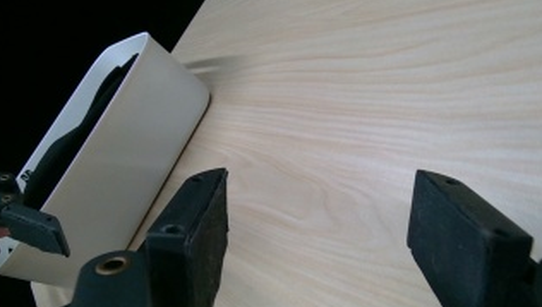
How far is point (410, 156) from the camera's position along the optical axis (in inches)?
8.46

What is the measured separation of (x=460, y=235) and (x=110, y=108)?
34.1 centimetres

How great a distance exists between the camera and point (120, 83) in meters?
0.378

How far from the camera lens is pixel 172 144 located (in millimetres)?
406

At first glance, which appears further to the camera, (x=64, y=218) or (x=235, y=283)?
(x=64, y=218)

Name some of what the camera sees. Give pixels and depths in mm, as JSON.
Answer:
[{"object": "white bin", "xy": [126, 153], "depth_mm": 370}]

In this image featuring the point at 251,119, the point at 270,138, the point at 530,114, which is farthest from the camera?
the point at 251,119

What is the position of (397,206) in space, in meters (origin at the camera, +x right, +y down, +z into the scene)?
(0.070, 0.030, 0.205)

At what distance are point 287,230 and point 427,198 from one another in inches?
6.75

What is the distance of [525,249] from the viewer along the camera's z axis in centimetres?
6.4

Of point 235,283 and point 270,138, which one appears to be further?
point 270,138

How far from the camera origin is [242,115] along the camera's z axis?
37.4 centimetres

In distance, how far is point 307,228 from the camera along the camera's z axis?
9.49 inches

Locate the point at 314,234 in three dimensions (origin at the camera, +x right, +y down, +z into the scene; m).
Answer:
(0.028, 0.051, 0.235)

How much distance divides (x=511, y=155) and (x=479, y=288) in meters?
0.135

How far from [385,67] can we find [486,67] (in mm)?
72

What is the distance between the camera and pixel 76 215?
0.347m

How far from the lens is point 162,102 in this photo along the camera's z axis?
1.281ft
